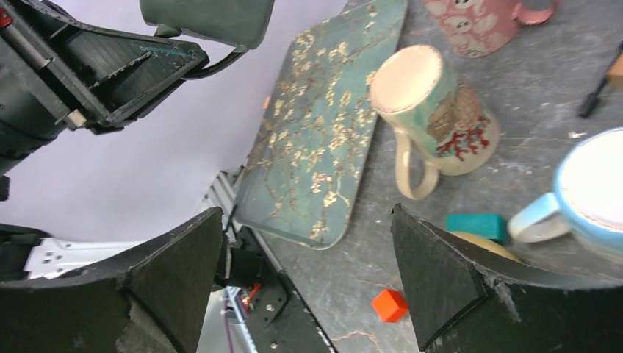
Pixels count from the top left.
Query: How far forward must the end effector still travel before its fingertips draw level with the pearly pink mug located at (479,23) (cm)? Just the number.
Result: 27.7
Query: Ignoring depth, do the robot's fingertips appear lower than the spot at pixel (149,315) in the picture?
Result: no
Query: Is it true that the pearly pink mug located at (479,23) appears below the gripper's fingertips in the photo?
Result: no
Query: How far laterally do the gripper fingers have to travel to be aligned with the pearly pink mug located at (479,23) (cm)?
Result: 19.3 to the right
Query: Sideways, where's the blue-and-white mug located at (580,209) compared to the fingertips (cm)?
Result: 18.3 to the right
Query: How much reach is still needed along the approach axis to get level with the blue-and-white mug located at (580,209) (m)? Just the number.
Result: 0.035
